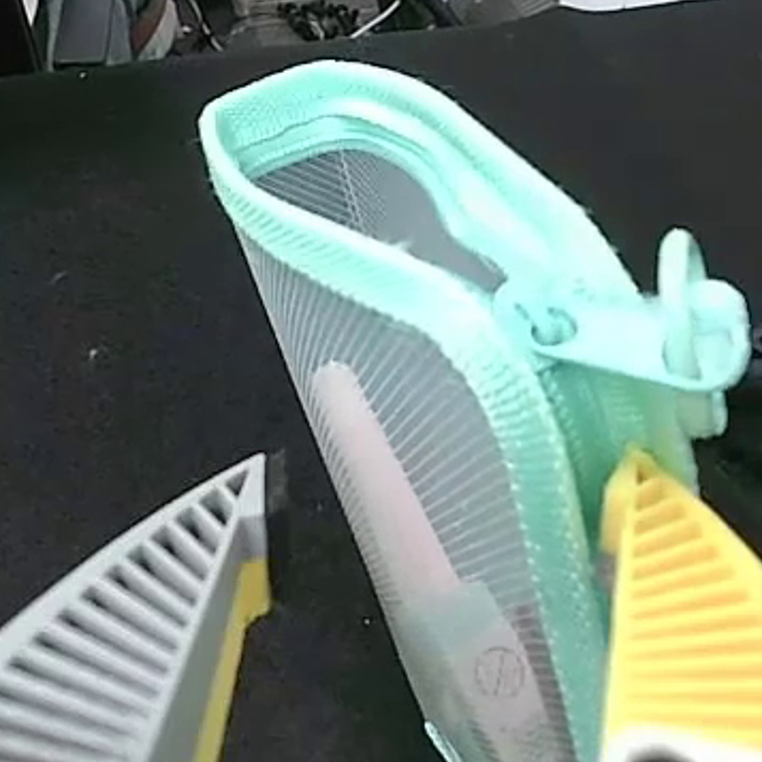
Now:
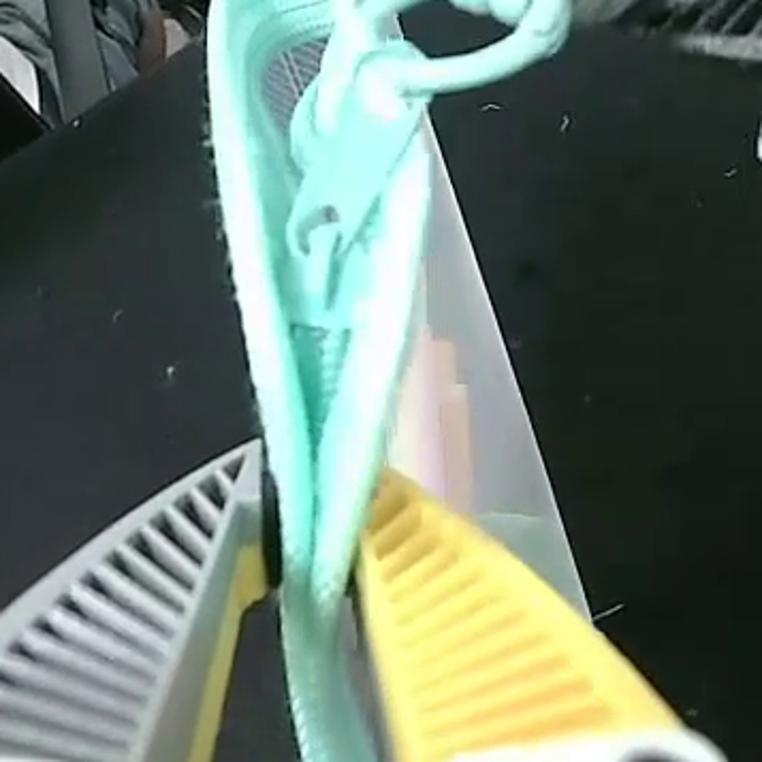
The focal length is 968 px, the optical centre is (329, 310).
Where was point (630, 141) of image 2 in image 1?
hidden
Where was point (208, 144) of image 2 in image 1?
[196, 153]
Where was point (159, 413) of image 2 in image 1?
[66, 390]
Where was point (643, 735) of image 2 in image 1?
on the gripper
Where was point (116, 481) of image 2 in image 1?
out of view
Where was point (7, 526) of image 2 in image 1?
out of view
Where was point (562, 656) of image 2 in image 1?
on the gripper
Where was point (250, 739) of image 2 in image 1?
hidden
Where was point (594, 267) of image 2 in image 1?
hidden
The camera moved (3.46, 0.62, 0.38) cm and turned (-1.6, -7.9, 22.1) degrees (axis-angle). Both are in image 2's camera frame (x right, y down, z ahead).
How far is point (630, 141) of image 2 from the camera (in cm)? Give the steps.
Same point in image 1: hidden, so can't triangulate
Depth: about 39.4 cm
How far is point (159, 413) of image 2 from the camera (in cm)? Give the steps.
Same point in image 1: (66, 390)
Lens distortion: small
Corrected for the turn = (66, 390) rotated by (1.6, 7.9, -22.1) degrees = (245, 427)
Shift in x = 245 - 159 = 86 px
Pixels from centre = 245 - 329 = -84 px
Depth = (focal length * move right - pixels from centre * move ahead) / shift = (968 * 3.46 - (-84) * 0.38) / 86 = (3349.28 - (-31.92)) / 86 = 3381.2 / 86 = 39.3 cm
